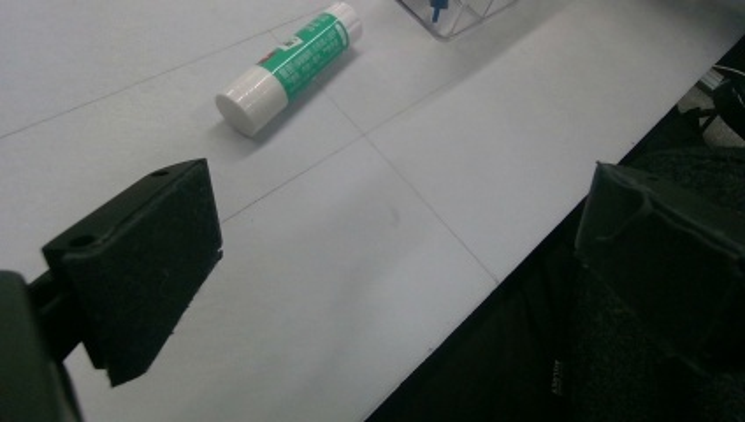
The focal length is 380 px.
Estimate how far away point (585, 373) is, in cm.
22.3
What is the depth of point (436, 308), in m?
0.182
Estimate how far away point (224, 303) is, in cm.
16.4
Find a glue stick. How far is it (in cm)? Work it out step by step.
Pixel: (267, 87)
Edge pixels: (276, 48), (305, 85)
Size in the image = √((305 - 276)² + (85 - 48)²) = 47 px
Real size ≈ 2.3 cm
Distance from the camera = focal length × real size / size in the image = 380 × 2.3 / 47 = 18.6 cm
